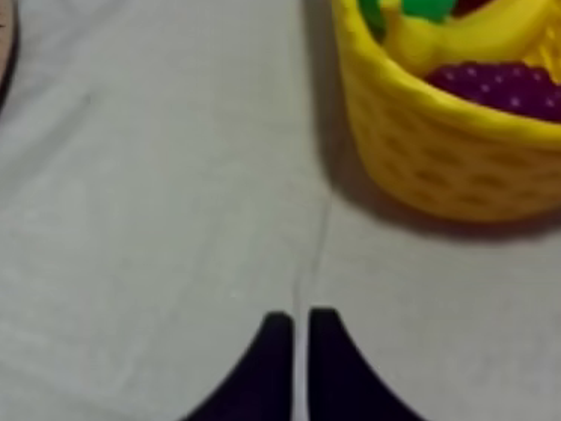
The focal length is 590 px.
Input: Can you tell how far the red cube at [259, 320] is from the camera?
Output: I'd need a view that shows the red cube, and this one doesn't.
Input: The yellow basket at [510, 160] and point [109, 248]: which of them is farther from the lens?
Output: Point [109, 248].
